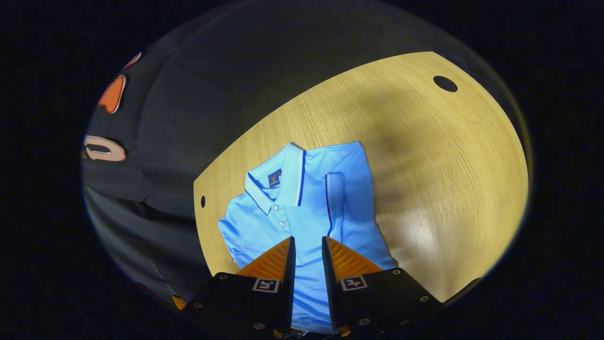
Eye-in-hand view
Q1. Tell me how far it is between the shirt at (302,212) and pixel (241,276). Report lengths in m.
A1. 0.181

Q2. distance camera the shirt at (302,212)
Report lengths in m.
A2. 0.244

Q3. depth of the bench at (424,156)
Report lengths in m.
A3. 0.160

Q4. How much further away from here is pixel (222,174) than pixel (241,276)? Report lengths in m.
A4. 0.355

